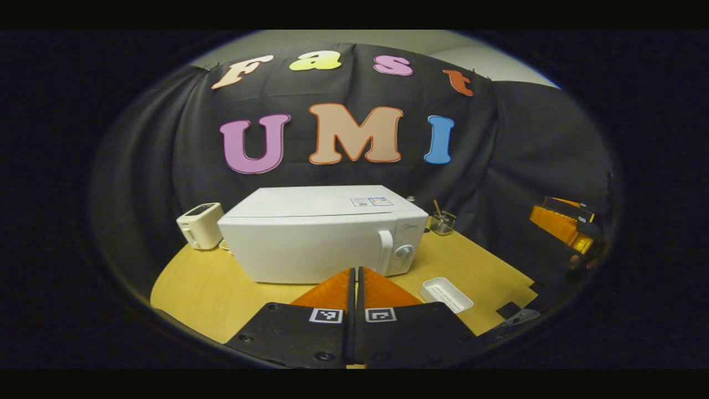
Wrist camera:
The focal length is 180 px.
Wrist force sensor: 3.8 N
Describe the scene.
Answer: A white microwave sits on a yellowish table, with a toaster, a small white tray and a container of utensils around it. Behind the table hangs a dark curtain with colorful letters reading "Fast UMI". A gripper with orange and black fingers is at the bottom of the view.
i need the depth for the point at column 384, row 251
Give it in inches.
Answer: It's 13 in away.
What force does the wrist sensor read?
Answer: The wrist force sensor reads 3.8 N.
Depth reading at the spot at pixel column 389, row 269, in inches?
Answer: Around 15 in.
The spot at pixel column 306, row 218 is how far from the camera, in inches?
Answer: About 12 in.
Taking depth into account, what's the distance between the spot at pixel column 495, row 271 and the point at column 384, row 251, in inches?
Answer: Estimated: 18 in.
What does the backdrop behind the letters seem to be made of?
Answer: Black fabric
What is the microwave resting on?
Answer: The microwave is on the yellowish table.
